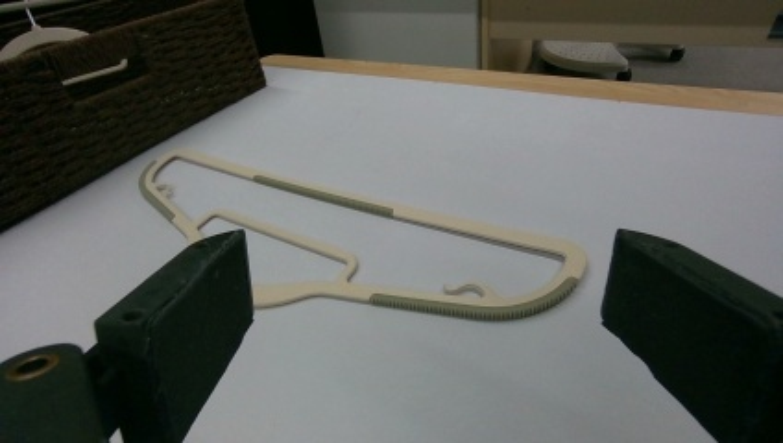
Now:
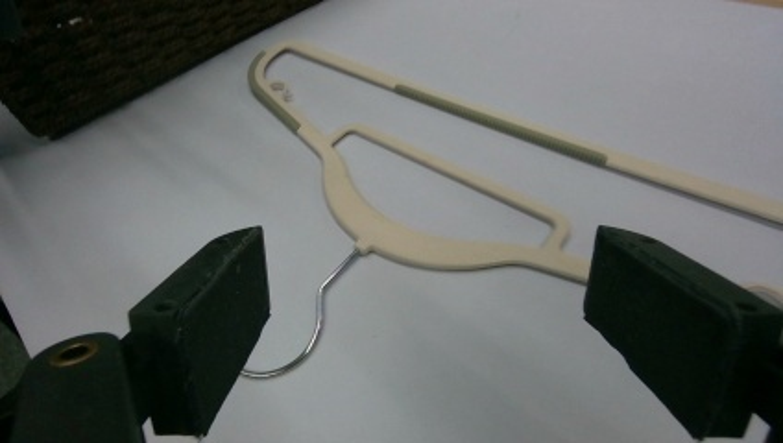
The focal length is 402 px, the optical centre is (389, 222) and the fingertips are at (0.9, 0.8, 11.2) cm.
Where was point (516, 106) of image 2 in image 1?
[340, 181]
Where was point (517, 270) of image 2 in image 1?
[317, 299]
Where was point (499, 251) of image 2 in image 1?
[304, 287]
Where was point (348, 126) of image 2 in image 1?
[212, 211]
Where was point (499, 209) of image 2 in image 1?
[310, 257]
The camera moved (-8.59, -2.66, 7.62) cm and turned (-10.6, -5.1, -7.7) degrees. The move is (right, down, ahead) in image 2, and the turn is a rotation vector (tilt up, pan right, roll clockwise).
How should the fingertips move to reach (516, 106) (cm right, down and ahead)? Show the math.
Match in image 1: (340, 181)
Lens distortion: small
With the camera's turn undone = (340, 181) rotated by (10.6, 5.1, 7.7) degrees = (386, 100)
Shift in x = 386 - 516 = -130 px
Pixels from centre = 386 - 389 = -3 px
Depth = (focal length · move right - pixels from centre · move ahead) / shift = (402 · (-8.59) - (-3) · 7.62) / (-130) = (-3453.18 - (-22.86)) / (-130) = -3430.32 / (-130) = 26.4 cm
Right of the camera = (x - centre x) · depth / focal length = (516 - 389) · 26.4 / 402 = 8.3 cm
Down from the camera = (y - centre y) · depth / focal length = (106 - 222) · 26.4 / 402 = -7.6 cm
Offset = (right, down, depth) - fingertips = (8.3, -7.6, 26.4) - (0.9, 0.8, 11.2) = (7.4, -8.4, 15.2) cm
Between the fingers? no
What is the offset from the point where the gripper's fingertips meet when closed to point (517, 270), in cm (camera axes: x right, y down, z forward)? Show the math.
Match in image 1: (317, 299)
Lens distortion: small
With the camera's turn undone = (317, 299) rotated by (10.6, 5.1, 7.7) degrees = (350, 216)
Shift in x = 350 - 517 = -167 px
Pixels from centre = 350 - 389 = -39 px
Depth = (focal length · move right - pixels from centre · move ahead) / shift = (402 · (-8.59) - (-39) · 7.62) / (-167) = (-3453.18 - (-297.18)) / (-167) = -3156 / (-167) = 18.9 cm
Right of the camera = (x - centre x) · depth / focal length = (517 - 389) · 18.9 / 402 = 6.0 cm
Down from the camera = (y - centre y) · depth / focal length = (270 - 222) · 18.9 / 402 = 2.3 cm
Offset = (right, down, depth) - fingertips = (6.0, 2.3, 18.9) - (0.9, 0.8, 11.2) = (5.1, 1.5, 7.7) cm
Between the fingers? no
